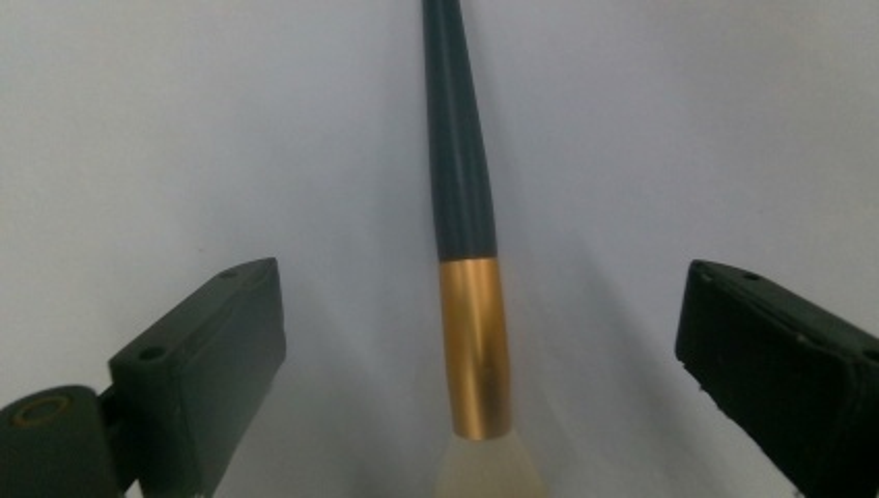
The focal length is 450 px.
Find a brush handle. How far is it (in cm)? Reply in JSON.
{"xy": [459, 171], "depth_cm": 12.2}
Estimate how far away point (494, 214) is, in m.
0.134
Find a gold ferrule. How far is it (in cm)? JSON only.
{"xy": [477, 357], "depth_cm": 11.7}
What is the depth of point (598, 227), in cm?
13.2
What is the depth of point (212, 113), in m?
0.139
